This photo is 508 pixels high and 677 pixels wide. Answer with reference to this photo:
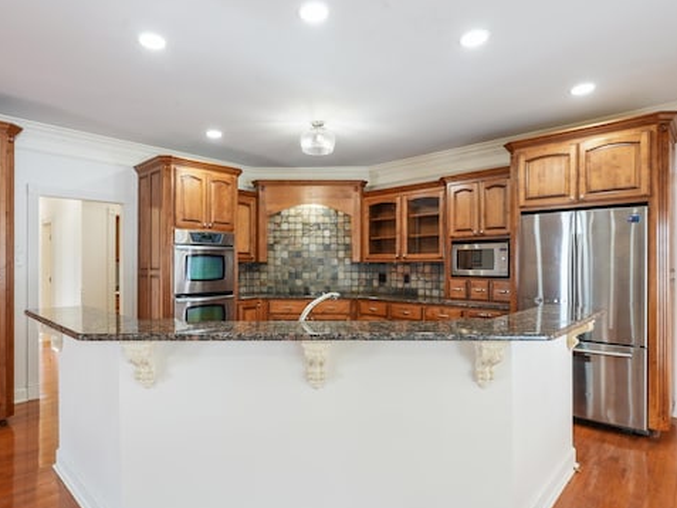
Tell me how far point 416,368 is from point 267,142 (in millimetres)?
3315

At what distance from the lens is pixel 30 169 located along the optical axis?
3890 millimetres

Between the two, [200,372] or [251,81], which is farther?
[251,81]

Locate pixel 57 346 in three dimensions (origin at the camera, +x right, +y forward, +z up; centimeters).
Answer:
(-167, 253, -55)

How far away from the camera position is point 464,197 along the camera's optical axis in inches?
182

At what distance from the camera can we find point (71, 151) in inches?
163

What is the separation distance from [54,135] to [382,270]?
3840mm

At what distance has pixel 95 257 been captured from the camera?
620 centimetres

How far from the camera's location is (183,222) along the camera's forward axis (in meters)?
4.25

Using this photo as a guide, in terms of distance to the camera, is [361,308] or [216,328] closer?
[216,328]

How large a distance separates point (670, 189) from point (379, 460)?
321 cm

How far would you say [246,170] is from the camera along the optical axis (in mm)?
5717

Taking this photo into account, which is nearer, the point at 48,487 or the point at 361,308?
the point at 48,487

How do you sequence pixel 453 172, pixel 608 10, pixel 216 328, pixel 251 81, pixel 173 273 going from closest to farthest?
pixel 216 328, pixel 608 10, pixel 251 81, pixel 173 273, pixel 453 172

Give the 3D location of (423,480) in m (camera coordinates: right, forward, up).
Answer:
(0.37, 1.92, -0.98)

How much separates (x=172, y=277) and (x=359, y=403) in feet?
9.32

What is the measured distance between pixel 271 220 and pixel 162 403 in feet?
12.4

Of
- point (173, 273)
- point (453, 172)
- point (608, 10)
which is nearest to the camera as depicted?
point (608, 10)

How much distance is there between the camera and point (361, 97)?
11.3 ft

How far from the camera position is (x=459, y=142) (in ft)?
15.6

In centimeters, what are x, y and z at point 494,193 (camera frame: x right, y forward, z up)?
(149, 439, 58)

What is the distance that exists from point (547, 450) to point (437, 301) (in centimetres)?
230

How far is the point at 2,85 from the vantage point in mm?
3053
